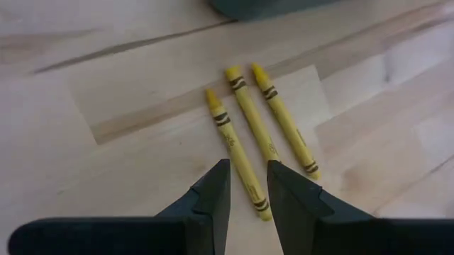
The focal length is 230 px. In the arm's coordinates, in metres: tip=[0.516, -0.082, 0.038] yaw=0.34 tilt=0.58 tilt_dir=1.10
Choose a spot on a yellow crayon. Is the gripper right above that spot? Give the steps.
Yellow crayon: at (242, 163)
Where the gripper would land: (219, 162)
Error right in the image ≈ 0.014 m
Error up in the image ≈ -0.001 m
Image right, in the arm's axes = (cos(yaw), sin(yaw)) = (cos(0.34), sin(0.34)) = (0.943, 0.333)
Image up, in the arm's axes = (-sin(yaw), cos(yaw)) = (-0.333, 0.943)
Move = error right * image right + error up * image up = 0.014 * (0.943, 0.333) + (-0.001) * (-0.333, 0.943) = (0.014, 0.004) m
New position = tip + move = (0.516, -0.082) + (0.014, 0.004) = (0.530, -0.078) m
Length of the move = sqrt(0.014^2 + 0.004^2) = 0.015 m
Lined up (within 0.02 m)? 0.015 < 0.02, so yes
